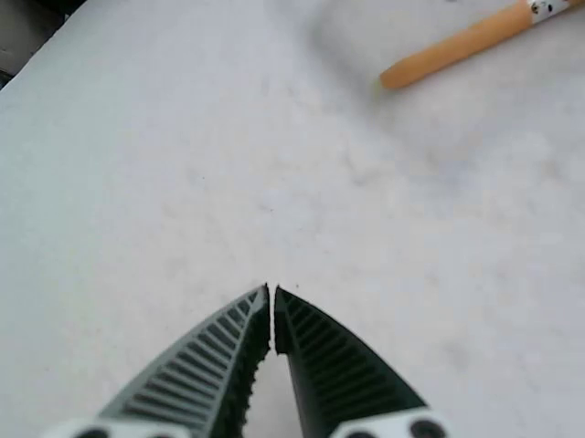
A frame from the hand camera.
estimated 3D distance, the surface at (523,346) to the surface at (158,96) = 26.8 cm
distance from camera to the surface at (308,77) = 22.4 cm
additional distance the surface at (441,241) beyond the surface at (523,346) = 2.5 cm
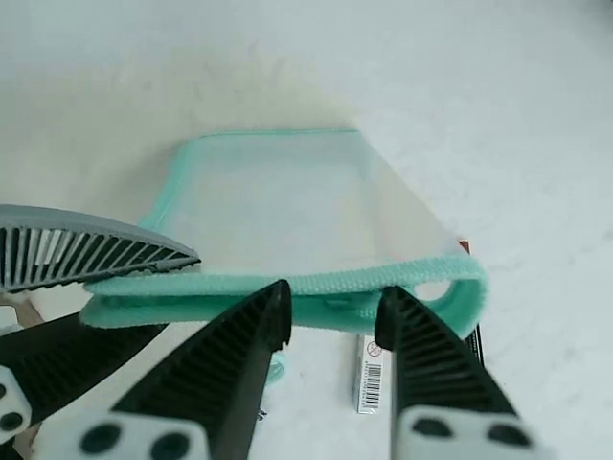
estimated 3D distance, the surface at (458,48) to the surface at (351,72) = 8.0 cm
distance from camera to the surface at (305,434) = 29.2 cm
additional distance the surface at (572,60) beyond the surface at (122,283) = 15.5 cm
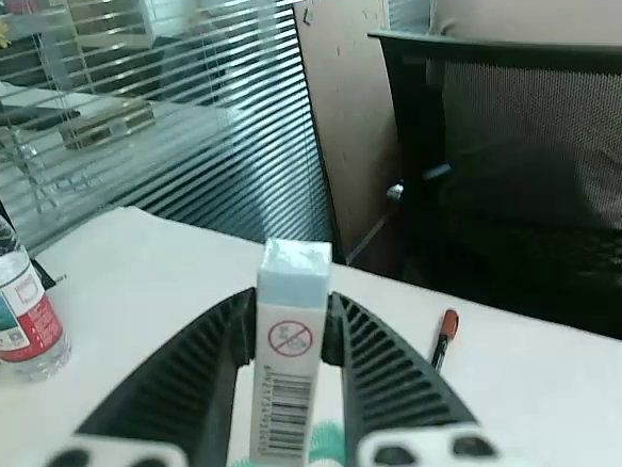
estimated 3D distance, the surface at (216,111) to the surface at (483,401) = 81.6 cm
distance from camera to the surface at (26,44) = 69.5 cm
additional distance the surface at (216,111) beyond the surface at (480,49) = 38.8 cm
